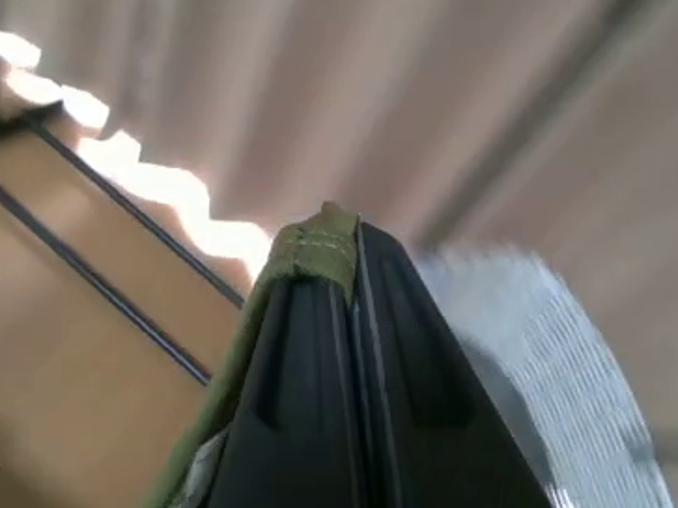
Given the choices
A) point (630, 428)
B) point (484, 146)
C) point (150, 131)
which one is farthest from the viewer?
point (150, 131)

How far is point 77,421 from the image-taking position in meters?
0.817

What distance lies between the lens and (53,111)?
112.1 cm

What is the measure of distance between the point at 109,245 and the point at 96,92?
283 millimetres

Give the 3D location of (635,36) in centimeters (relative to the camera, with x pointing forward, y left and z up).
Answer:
(66.3, -31.1, 22.9)

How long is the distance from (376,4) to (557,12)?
8.33 inches

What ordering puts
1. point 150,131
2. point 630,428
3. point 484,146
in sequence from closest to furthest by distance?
point 630,428 < point 484,146 < point 150,131

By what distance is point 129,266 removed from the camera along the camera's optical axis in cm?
99.4

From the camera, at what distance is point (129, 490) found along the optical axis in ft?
2.609

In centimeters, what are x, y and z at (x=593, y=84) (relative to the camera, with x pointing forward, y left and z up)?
(71.0, -28.6, 19.1)

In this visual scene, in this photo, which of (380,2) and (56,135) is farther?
(56,135)

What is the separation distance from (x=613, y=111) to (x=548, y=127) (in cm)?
7.6

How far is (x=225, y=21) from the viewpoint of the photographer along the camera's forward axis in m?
0.867

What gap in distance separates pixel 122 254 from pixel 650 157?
78.2 cm

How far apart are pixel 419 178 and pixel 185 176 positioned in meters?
0.448

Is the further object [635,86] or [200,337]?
[200,337]

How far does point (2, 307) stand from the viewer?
2.843 ft

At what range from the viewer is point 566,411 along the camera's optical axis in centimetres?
70.7

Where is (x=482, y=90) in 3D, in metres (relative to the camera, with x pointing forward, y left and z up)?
(0.767, -0.176, 0.201)

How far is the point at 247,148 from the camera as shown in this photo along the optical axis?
1.002m

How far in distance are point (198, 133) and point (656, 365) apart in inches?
30.88

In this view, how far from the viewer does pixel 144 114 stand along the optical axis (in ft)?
3.484

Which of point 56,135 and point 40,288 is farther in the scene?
point 56,135
